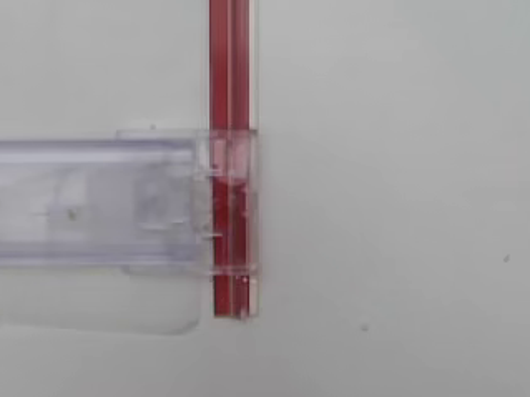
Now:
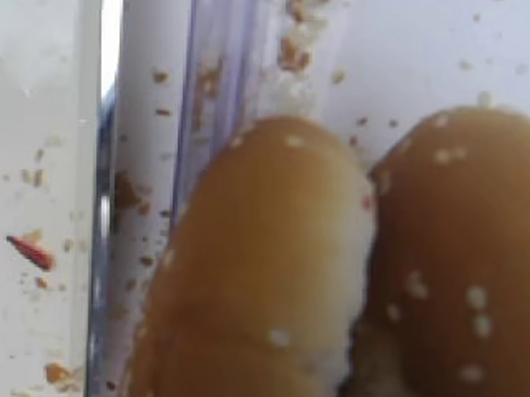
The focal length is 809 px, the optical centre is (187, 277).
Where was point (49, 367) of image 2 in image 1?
out of view
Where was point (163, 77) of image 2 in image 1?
out of view
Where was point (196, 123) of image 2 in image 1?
out of view
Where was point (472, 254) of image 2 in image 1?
out of view
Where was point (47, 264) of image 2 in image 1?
out of view
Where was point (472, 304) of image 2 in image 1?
out of view
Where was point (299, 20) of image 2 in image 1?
out of view
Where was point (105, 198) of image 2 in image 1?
out of view
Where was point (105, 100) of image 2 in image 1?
out of view
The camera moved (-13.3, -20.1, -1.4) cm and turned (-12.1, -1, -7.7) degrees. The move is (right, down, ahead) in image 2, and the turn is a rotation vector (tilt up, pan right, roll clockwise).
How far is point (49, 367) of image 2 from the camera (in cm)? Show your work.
In image 1: out of view, so can't triangulate
Depth by eye ~ 18.5 cm
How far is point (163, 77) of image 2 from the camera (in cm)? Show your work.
In image 1: out of view, so can't triangulate
Depth by eye ~ 15.7 cm
